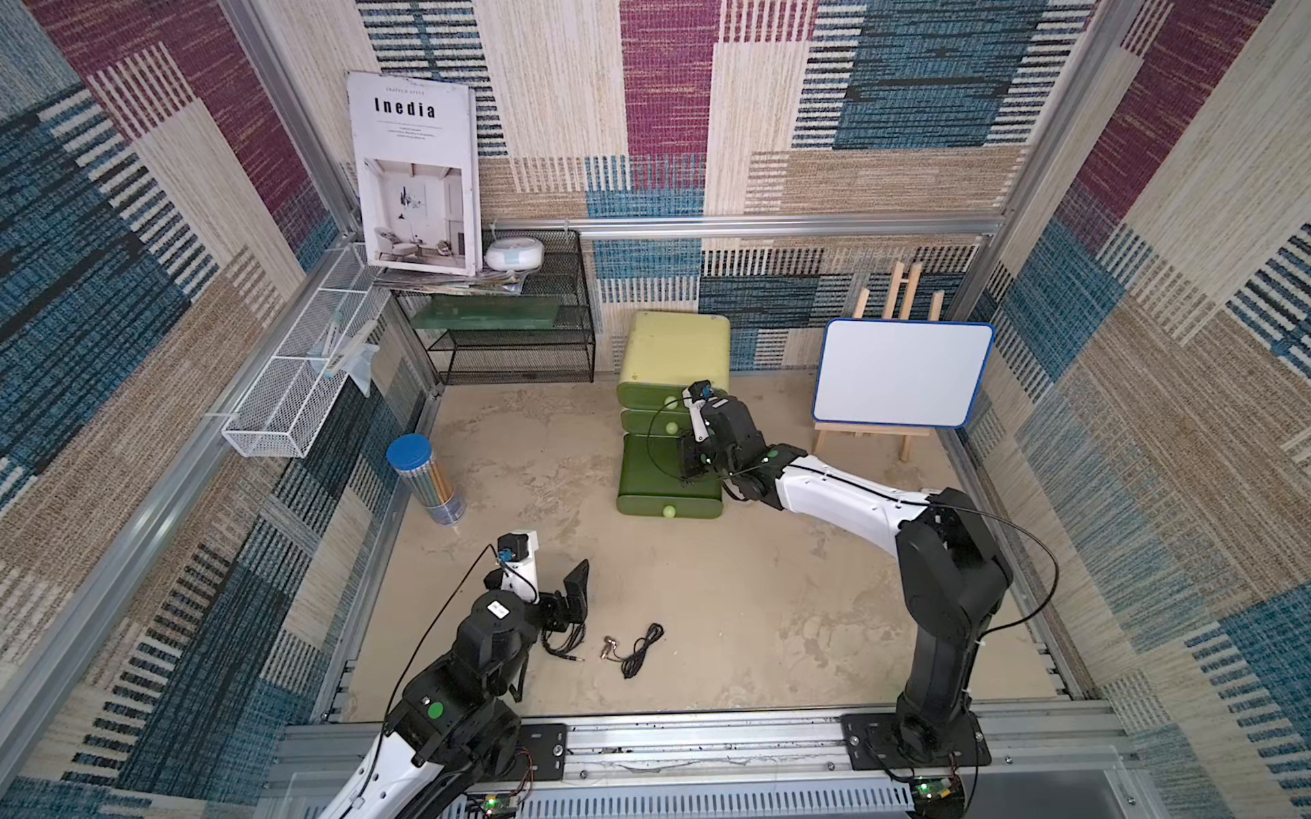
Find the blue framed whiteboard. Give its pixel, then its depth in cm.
(870, 364), 99.3 cm
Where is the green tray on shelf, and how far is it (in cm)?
(442, 312), 100.0 cm
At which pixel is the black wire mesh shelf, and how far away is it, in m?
(514, 264), 0.880 m
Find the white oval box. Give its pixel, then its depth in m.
(511, 254), 0.876 m
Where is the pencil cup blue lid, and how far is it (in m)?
(411, 455), 0.854 m
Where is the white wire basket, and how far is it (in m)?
(280, 417), 0.711 m
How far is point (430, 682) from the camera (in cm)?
57.0
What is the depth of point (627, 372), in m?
0.94
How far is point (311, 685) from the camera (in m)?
0.83
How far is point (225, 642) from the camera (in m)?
0.68
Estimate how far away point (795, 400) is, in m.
1.20
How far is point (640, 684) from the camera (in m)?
0.81
